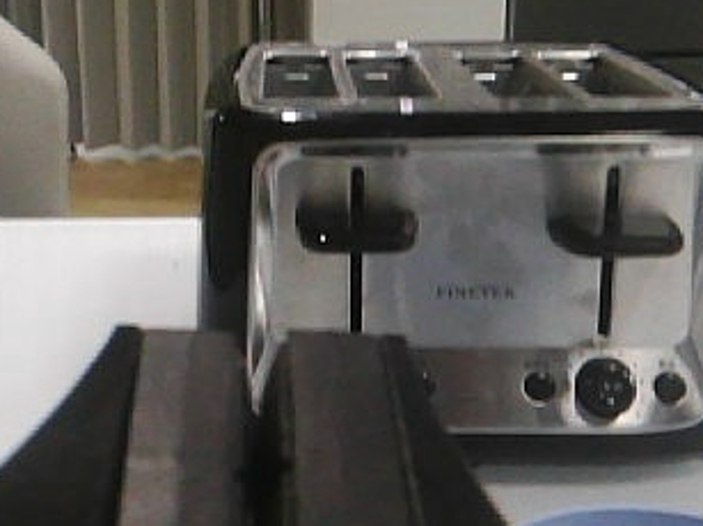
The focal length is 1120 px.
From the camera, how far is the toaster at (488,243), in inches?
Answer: 20.5 in
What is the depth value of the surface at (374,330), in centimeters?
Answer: 53.3 cm
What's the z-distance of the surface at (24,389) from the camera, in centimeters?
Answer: 62.7 cm
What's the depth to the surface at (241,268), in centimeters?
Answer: 51.3 cm
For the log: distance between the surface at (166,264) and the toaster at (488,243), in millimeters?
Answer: 363 mm
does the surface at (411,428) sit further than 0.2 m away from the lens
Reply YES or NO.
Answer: NO
